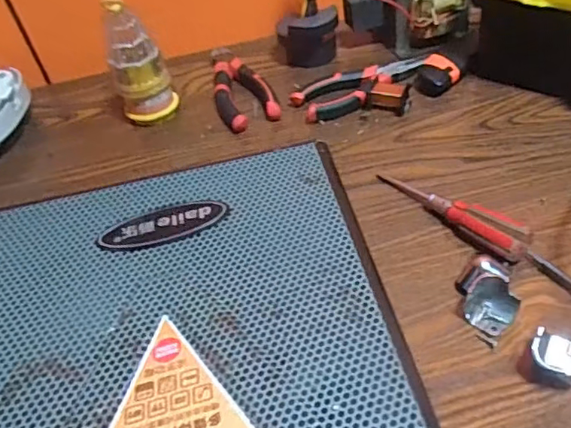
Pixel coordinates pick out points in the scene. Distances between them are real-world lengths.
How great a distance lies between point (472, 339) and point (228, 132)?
0.295 metres

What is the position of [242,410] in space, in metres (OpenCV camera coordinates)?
(-0.017, 0.079, 0.227)

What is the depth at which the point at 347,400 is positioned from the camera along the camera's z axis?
0.731 feet

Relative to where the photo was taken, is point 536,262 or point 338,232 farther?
point 536,262

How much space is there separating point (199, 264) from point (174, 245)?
0.024 meters

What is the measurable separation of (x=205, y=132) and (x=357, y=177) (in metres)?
0.160

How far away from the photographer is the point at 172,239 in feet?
1.003

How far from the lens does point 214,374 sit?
0.794 ft

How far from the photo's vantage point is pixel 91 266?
0.977ft

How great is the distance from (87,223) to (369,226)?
20.0cm

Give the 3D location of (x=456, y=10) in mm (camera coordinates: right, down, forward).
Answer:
(172, -206, 559)

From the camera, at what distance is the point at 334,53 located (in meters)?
0.597

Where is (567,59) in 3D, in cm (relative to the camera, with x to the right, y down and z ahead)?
(24.3, -13.4, 46.9)

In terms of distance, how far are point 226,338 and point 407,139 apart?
0.296m

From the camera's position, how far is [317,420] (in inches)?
8.59

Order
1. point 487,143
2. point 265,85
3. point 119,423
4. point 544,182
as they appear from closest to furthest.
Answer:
point 119,423 < point 544,182 < point 487,143 < point 265,85

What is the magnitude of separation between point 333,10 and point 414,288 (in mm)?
326

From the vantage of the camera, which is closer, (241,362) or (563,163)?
(241,362)

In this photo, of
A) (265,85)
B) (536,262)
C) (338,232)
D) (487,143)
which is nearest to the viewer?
(338,232)

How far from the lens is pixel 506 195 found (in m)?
0.428

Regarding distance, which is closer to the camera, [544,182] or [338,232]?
[338,232]

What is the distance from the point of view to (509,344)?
338mm

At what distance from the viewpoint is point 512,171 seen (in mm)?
445
